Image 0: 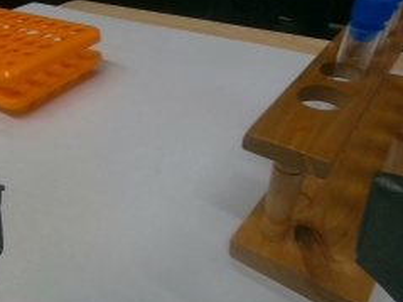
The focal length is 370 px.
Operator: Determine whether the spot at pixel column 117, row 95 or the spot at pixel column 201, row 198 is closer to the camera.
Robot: In this photo, of the spot at pixel column 117, row 95 and the spot at pixel column 201, row 198, the one closer to the camera is the spot at pixel column 201, row 198.
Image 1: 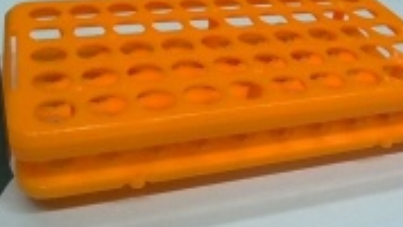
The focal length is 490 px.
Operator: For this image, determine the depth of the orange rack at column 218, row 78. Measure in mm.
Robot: The orange rack at column 218, row 78 appears at a camera distance of 246 mm.
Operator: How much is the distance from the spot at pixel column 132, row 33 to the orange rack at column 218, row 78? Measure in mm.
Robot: In the real scene, the spot at pixel column 132, row 33 and the orange rack at column 218, row 78 are separated by 77 mm, point to point.
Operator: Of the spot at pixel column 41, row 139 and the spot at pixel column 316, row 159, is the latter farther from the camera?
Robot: yep
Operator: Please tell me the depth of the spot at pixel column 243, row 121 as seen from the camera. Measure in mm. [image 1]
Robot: The distance from the camera to the spot at pixel column 243, row 121 is 230 mm.
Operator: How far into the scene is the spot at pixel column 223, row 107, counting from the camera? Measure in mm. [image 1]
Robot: Seen from the camera, the spot at pixel column 223, row 107 lies at a depth of 228 mm.
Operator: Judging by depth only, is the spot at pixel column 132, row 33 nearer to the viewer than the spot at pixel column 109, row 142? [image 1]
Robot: nope
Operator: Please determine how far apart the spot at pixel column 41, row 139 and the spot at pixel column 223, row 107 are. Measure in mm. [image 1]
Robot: The actual distance between the spot at pixel column 41, row 139 and the spot at pixel column 223, row 107 is close to 80 mm.
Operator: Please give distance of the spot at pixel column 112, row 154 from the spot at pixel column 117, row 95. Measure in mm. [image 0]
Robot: The estimated distance from the spot at pixel column 117, row 95 to the spot at pixel column 112, row 154 is 95 mm.
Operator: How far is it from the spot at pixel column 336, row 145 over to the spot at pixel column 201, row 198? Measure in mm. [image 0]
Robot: A straight line from the spot at pixel column 336, row 145 to the spot at pixel column 201, row 198 would be 114 mm long.
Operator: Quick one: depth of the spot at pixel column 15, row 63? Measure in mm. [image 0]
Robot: The spot at pixel column 15, row 63 appears at a camera distance of 306 mm.
